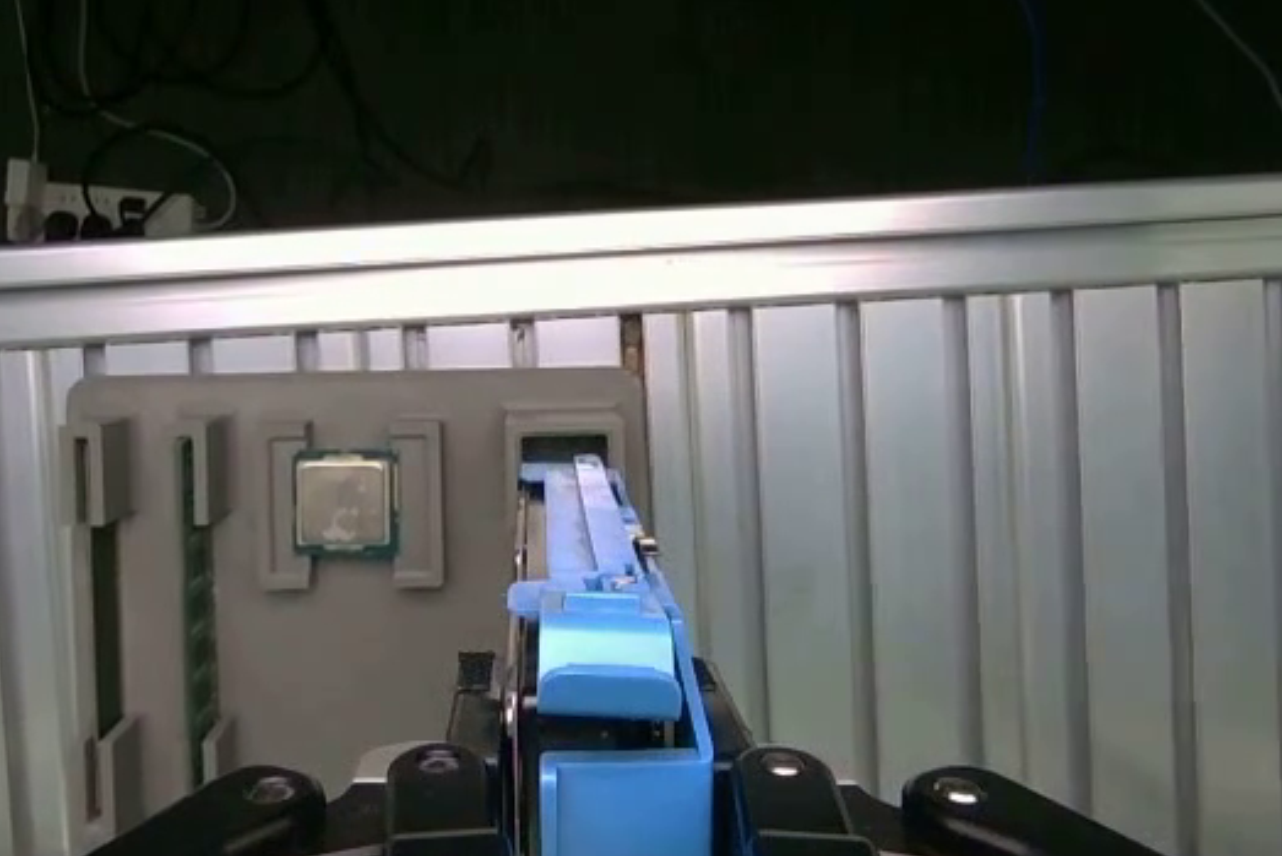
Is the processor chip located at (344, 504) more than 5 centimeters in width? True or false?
false

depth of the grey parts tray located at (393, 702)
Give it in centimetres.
Looking through the camera, the grey parts tray located at (393, 702) is about 35.3 centimeters away.

